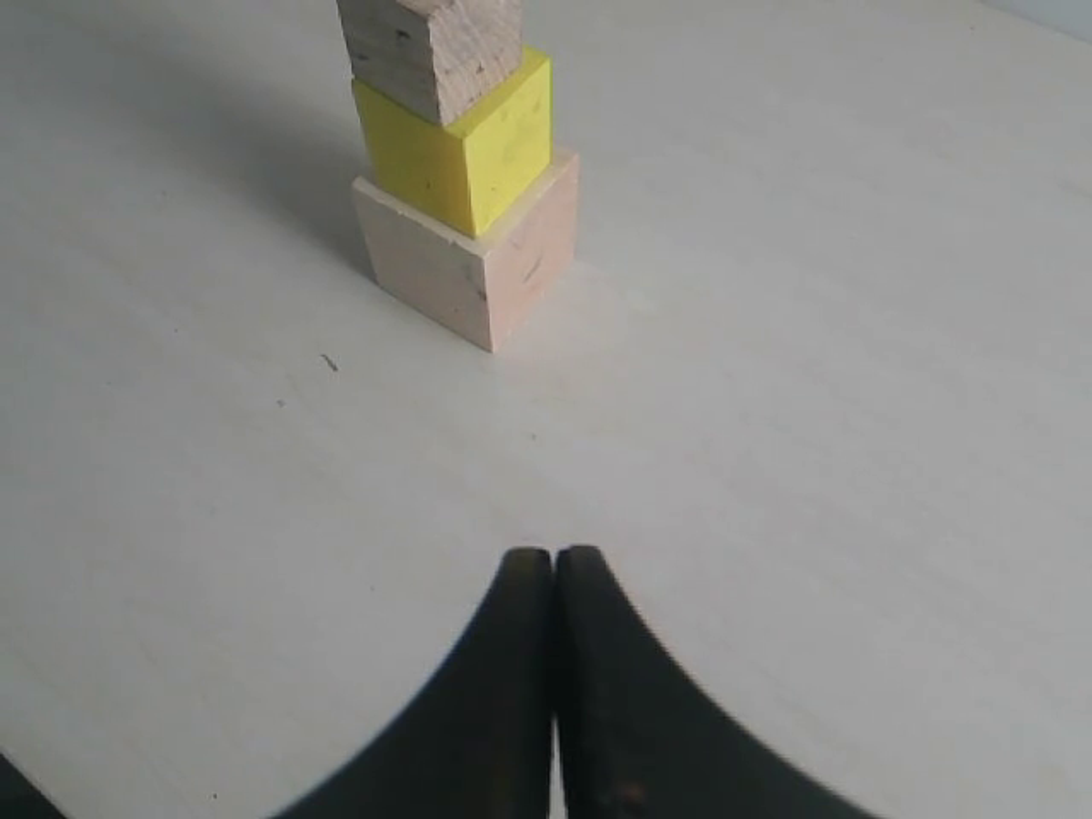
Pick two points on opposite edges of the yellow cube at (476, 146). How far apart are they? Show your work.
Actual size ~ 8.1 cm
Edge pixels: (374, 166), (550, 133)
Apparent size = sqrt((550 - 374)**2 + (166 - 133)**2) = 179 px
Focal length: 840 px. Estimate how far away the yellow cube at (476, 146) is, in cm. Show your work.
Depth = focal length * actual size / apparent size = 840 * 8.1 / 179 = 38.0 cm
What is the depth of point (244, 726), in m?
0.351
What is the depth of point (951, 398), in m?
0.430
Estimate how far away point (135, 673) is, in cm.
36.2
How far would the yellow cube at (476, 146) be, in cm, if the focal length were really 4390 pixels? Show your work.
Depth = focal length * actual size / apparent size = 4390 * 8.1 / 179 = 198.7 cm
